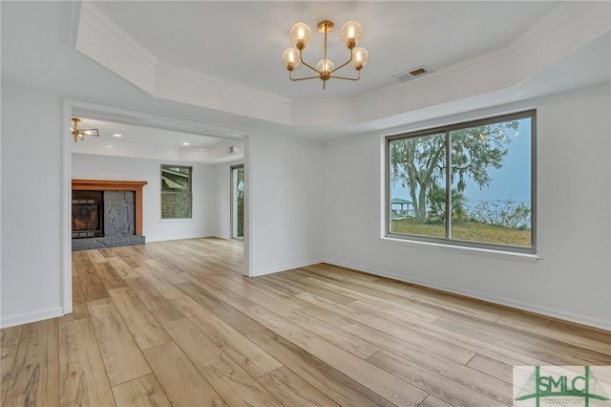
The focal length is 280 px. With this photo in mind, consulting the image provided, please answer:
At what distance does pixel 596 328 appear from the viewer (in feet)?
8.96

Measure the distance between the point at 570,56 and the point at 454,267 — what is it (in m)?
2.53

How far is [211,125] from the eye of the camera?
4.14 m

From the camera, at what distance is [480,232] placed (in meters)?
3.70

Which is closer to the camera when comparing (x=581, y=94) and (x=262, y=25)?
(x=262, y=25)

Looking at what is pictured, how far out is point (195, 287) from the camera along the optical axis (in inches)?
158

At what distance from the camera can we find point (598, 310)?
2760 mm

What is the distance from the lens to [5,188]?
2.80m

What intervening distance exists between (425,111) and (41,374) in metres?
4.44

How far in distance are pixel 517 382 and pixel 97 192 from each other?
29.2ft

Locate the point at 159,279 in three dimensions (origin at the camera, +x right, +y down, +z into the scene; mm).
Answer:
(-2254, 1175, 4375)

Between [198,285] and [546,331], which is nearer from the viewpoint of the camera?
[546,331]

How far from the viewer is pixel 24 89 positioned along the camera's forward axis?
113 inches

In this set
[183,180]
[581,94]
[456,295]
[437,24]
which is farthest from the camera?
[183,180]

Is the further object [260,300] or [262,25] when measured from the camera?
[260,300]

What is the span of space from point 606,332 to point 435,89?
295cm

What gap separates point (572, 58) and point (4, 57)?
4.55 metres

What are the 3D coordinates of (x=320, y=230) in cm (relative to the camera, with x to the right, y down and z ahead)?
(30, 54, 564)

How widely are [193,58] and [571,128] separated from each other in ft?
13.1

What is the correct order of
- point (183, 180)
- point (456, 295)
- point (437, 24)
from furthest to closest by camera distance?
point (183, 180) > point (456, 295) > point (437, 24)

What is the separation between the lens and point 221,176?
29.7 feet

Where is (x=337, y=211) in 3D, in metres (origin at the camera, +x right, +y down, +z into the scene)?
(0.61, 0.15, 5.39)

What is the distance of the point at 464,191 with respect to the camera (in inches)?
152
